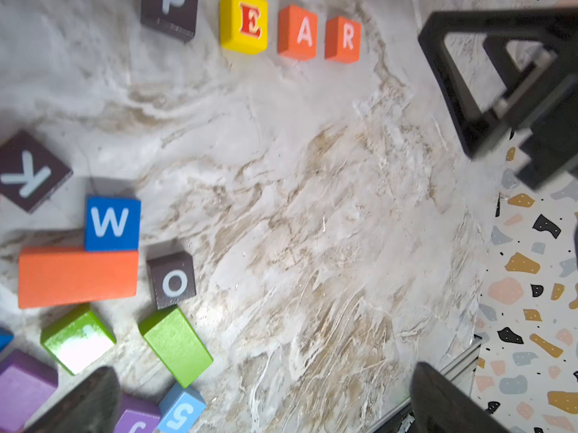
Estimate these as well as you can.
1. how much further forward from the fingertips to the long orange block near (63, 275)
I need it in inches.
2.8in.
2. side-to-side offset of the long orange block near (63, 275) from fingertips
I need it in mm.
114mm to the left.
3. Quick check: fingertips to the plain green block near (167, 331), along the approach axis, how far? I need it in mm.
88mm.
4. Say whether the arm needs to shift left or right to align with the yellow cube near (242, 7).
Left.
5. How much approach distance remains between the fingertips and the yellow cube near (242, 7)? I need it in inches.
6.6in.
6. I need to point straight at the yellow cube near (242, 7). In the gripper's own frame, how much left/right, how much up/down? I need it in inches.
0.6in to the left, then 4.5in up.
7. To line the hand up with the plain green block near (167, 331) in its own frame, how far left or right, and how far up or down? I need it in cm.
6.9cm to the left, then 7.5cm down.
